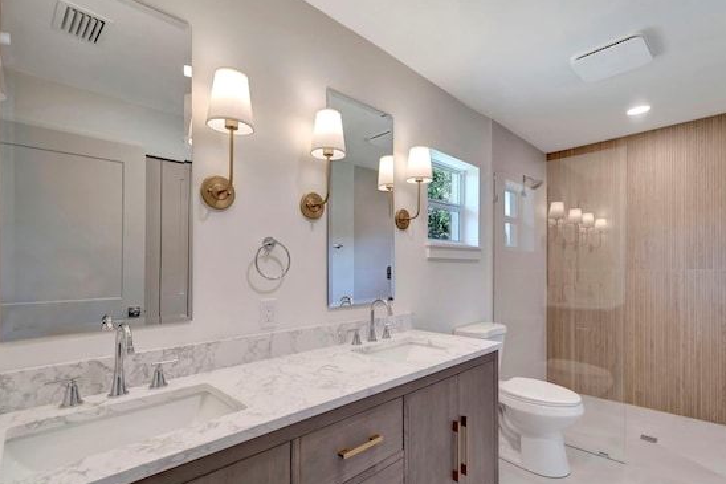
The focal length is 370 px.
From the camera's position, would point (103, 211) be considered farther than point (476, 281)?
No

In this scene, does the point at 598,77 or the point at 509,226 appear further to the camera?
the point at 509,226

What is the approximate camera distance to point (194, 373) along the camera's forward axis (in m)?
1.27

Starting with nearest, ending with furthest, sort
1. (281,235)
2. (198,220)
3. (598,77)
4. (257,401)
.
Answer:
(257,401) → (198,220) → (281,235) → (598,77)

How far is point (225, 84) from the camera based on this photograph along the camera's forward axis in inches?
51.8

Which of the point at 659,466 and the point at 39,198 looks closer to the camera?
the point at 39,198

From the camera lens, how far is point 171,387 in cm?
113

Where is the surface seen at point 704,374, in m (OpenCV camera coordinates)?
(2.67, 1.04, 2.77)

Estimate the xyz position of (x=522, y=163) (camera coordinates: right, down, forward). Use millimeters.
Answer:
(1462, -710, 3362)

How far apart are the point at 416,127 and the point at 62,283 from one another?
1.88 m

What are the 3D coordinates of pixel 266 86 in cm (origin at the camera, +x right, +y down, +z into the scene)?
(-39, -64, 156)

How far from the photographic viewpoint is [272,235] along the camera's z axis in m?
1.55

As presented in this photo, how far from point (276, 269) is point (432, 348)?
32.7 inches

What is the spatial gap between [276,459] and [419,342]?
3.54 ft

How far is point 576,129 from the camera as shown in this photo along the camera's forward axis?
3110mm

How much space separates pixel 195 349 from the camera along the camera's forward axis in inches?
50.2

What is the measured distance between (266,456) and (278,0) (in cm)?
171

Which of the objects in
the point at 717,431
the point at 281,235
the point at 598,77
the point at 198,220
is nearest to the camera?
the point at 198,220

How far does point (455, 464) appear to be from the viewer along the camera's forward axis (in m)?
1.46

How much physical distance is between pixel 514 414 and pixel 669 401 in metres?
1.78

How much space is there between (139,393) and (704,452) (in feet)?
10.7

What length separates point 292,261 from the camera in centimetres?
161

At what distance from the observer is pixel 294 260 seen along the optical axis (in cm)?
162
